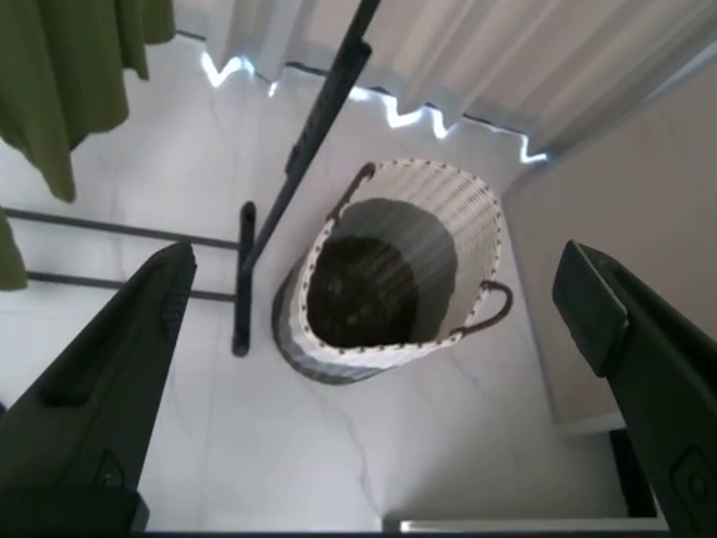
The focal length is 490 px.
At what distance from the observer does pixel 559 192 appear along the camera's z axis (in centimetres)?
151.8

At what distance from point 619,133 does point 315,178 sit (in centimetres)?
85.9

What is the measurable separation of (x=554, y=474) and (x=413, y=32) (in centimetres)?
132.6

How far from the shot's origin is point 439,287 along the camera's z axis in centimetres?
111.4

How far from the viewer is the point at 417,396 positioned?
1263 mm

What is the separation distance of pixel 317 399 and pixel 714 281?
3.089ft

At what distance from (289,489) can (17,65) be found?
92.4cm

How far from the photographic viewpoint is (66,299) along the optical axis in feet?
3.332

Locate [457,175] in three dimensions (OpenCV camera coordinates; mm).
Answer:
(205, -195, 1013)

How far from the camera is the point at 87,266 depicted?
3.476ft

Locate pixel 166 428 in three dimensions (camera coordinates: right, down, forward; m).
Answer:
(-0.409, 0.338, 1.001)

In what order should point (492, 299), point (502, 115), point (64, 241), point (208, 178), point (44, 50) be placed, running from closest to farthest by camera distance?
point (44, 50), point (64, 241), point (208, 178), point (492, 299), point (502, 115)

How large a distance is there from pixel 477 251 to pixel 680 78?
0.728m

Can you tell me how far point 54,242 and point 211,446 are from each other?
57.4 centimetres

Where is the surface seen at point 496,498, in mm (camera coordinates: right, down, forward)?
(354, 592, 1247)

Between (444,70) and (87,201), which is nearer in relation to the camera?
(87,201)

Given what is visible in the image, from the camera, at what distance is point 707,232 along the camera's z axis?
1.123 meters

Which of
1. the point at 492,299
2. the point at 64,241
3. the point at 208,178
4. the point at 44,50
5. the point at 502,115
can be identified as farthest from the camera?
the point at 502,115

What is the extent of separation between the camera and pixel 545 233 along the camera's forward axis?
1539 mm

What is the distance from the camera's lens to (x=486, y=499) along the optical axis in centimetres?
123.4

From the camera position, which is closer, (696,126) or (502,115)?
(696,126)

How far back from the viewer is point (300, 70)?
1.532 m

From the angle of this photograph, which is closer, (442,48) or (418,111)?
(442,48)
